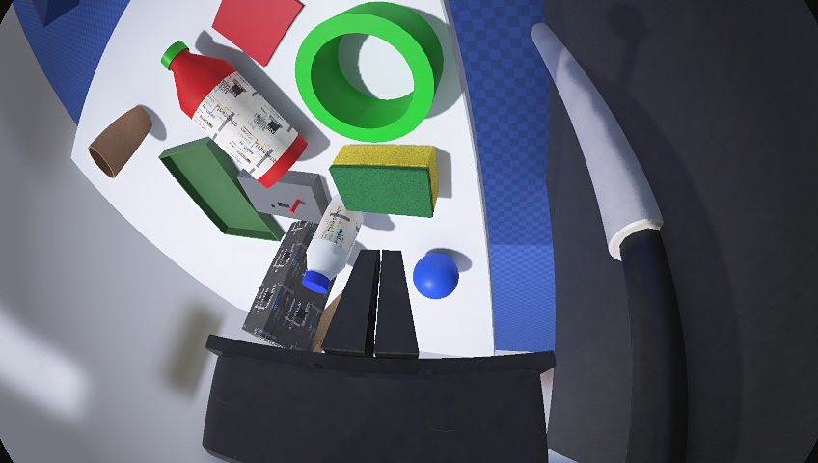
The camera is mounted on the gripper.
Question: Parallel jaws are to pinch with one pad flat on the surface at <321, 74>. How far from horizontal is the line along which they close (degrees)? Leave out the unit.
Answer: 0

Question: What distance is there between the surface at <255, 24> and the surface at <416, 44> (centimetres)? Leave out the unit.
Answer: 16.0

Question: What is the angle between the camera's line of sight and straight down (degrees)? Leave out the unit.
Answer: 56

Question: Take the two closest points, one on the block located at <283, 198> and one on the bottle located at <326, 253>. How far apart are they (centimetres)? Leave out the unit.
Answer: 0.6

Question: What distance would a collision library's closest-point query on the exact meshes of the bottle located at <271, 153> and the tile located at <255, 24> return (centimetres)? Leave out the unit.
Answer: 1.8

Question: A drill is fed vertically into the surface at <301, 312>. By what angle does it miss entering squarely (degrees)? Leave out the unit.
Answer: 90

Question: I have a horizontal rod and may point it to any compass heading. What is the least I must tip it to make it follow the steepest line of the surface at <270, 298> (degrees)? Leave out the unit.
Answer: 89

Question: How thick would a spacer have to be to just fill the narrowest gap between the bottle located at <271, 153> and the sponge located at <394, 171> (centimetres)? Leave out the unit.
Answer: 3.2

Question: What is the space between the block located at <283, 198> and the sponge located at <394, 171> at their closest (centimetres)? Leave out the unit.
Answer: 4.7

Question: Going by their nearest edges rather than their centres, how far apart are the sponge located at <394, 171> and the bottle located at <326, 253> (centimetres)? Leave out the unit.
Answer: 2.0

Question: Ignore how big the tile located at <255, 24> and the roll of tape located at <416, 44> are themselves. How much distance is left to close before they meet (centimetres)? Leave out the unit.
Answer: 3.0

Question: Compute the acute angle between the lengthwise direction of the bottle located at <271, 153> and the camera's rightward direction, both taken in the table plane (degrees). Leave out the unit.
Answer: 55

